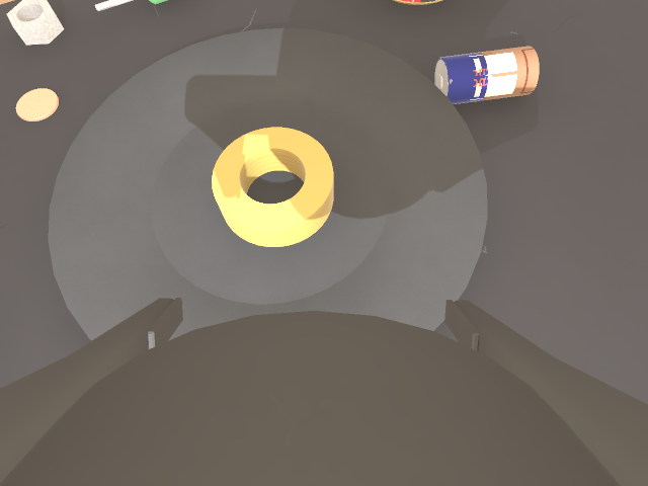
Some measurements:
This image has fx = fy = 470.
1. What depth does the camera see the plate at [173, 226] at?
23.7 cm
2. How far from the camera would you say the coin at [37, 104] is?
27.8 cm
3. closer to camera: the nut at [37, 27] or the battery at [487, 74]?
The battery
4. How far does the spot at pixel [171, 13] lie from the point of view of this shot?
31.2 cm
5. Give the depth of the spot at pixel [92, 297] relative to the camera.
21.2 cm
